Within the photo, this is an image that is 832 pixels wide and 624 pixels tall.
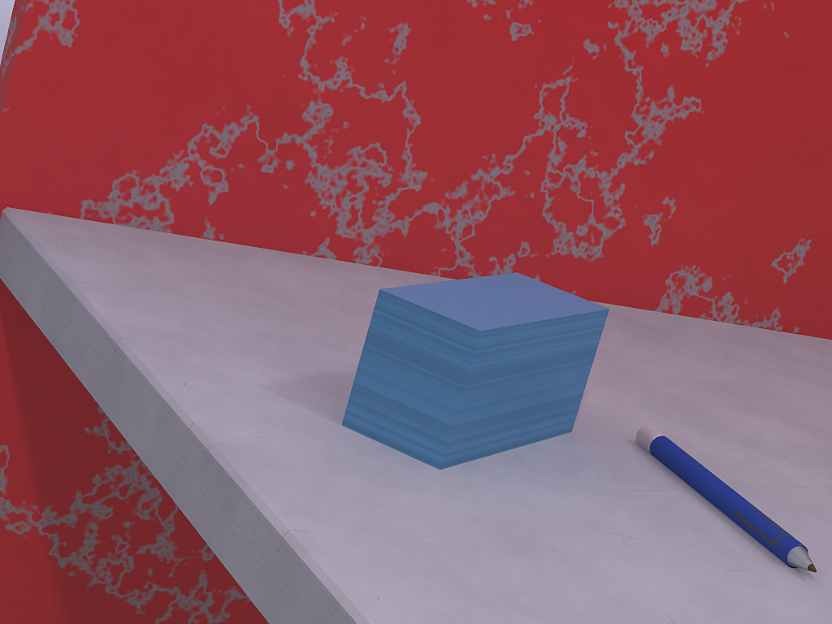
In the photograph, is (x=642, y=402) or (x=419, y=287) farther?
(x=642, y=402)

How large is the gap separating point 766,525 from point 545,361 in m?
0.103

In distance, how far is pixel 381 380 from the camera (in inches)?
28.77

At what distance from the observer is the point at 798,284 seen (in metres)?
1.131

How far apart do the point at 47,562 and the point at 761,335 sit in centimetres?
40.5

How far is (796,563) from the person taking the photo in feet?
2.356

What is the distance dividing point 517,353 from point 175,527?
0.327 metres

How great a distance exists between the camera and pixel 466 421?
726mm

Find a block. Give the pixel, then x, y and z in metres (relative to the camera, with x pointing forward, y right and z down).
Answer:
(473,366), at (0.714, 0.020, 0.019)

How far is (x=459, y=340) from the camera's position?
2.341ft

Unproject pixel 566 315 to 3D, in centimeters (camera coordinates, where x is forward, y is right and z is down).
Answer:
(77.1, 5.8, 0.1)

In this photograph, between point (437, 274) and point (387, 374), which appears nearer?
point (387, 374)

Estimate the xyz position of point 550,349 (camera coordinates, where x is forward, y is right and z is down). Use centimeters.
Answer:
(76.8, 5.1, 1.4)

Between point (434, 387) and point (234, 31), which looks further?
point (234, 31)

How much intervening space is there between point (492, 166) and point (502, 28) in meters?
0.071

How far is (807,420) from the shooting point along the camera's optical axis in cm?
94.8

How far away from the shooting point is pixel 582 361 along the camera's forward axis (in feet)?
2.627

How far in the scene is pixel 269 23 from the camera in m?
0.946
